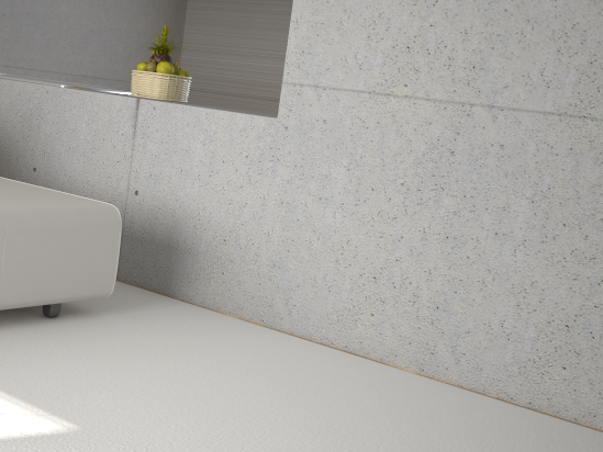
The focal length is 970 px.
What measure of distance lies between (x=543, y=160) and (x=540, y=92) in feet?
0.90

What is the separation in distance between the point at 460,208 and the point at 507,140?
350 millimetres

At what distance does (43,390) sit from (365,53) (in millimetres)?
2096

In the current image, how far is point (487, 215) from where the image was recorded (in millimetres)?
4113

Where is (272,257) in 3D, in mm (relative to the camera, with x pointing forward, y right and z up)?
(4737, -141, -151)

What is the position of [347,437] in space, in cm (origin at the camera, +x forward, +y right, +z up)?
(335, 15, -71)

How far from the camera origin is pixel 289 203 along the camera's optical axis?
15.3 ft

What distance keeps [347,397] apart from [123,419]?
981 mm

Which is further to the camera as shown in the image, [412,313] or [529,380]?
[412,313]

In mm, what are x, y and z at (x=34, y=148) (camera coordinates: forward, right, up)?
(5703, -1598, 463)

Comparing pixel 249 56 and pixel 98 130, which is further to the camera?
pixel 249 56

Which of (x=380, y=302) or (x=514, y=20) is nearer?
(x=514, y=20)

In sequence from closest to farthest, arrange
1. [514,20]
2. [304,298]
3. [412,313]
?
[514,20] → [412,313] → [304,298]

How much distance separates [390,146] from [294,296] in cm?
87

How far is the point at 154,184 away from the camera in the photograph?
16.9 feet

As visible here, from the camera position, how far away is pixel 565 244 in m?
3.94

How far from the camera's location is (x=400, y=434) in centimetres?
345

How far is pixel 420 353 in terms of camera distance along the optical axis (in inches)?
170

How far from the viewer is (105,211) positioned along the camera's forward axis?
4.38 m

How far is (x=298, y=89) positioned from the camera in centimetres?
463

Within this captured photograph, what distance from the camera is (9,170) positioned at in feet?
19.2

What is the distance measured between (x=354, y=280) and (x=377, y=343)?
304 millimetres

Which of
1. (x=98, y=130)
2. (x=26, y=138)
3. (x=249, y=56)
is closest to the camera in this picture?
(x=98, y=130)
